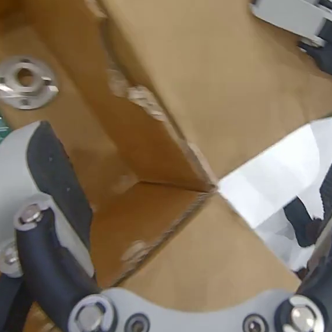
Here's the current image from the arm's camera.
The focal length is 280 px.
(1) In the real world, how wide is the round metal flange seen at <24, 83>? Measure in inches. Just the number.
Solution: 2.2
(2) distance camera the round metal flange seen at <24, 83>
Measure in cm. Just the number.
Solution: 28.2
